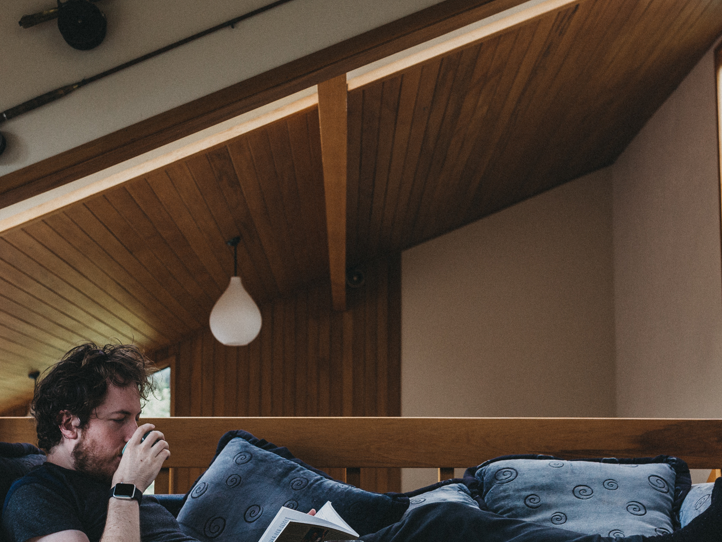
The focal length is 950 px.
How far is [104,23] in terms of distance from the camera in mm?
2894

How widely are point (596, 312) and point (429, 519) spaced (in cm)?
617

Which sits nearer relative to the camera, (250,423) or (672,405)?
(250,423)

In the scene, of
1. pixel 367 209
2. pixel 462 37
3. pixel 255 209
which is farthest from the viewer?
pixel 367 209

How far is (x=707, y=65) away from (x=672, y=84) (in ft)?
1.75

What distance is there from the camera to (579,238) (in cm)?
802

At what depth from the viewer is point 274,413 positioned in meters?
7.62

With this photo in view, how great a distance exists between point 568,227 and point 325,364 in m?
2.35

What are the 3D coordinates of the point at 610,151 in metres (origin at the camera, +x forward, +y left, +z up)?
(7.64, -2.00, 0.95)

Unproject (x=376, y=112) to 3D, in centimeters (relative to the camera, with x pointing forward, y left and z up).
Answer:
(492, -8, 81)

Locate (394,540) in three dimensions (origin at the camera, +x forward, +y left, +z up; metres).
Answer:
(2.05, -0.07, -0.59)

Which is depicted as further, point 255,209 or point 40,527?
point 255,209

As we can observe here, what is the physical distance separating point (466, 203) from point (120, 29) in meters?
4.67

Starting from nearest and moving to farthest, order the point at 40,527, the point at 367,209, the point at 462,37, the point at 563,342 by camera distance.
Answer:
the point at 40,527 → the point at 462,37 → the point at 367,209 → the point at 563,342

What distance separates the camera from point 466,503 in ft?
7.25

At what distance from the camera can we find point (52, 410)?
78.8 inches

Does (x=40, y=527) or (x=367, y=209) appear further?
(x=367, y=209)

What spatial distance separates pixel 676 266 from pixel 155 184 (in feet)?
11.8

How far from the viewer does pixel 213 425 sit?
2.94 meters

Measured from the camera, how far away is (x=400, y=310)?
26.0ft

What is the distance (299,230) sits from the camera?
251 inches

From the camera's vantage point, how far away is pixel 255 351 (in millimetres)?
7773

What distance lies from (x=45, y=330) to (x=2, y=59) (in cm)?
297
